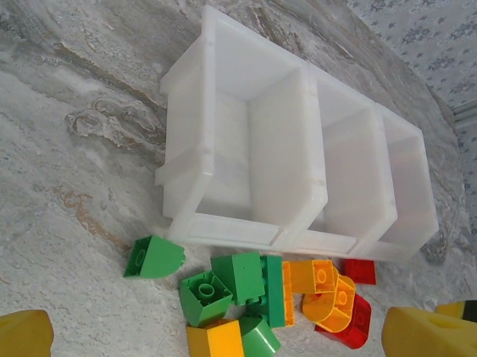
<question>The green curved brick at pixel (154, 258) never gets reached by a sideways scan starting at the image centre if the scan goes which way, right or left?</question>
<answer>right</answer>
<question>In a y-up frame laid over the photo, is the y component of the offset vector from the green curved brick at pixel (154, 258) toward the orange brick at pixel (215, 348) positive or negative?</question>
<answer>negative</answer>
